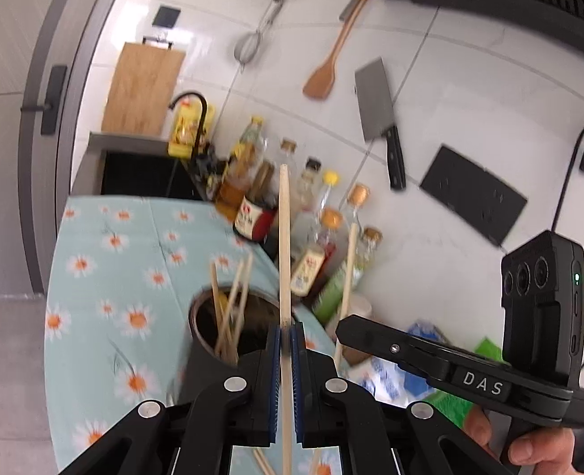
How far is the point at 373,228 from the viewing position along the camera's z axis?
1.537 feet

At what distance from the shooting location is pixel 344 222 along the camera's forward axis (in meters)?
0.499

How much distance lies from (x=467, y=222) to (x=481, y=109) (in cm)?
19.6

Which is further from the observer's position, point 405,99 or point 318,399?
point 405,99

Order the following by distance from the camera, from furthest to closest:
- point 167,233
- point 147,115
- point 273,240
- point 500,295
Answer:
1. point 147,115
2. point 273,240
3. point 167,233
4. point 500,295

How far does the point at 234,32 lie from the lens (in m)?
0.887

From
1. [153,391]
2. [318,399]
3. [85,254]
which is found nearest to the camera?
[318,399]

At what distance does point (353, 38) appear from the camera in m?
0.546

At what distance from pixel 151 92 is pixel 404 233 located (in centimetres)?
100.1

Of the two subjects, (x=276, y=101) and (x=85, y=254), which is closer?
(x=85, y=254)

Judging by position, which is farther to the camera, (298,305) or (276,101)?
(276,101)

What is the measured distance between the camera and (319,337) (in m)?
0.485

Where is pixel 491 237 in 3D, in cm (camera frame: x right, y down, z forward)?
(29.9, -0.7, 33.6)

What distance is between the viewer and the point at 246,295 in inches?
10.66

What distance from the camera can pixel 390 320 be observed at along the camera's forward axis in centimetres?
47.0

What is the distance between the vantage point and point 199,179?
0.906 meters

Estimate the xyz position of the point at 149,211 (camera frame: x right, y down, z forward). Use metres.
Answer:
(-0.349, -0.071, 0.614)

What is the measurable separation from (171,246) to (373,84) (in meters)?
0.538

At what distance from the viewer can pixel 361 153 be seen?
540 mm

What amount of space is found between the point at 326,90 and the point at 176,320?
594 millimetres

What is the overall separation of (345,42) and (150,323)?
74.1cm

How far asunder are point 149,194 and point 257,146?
608mm

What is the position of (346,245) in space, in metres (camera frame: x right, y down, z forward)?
(0.099, 0.013, 0.496)
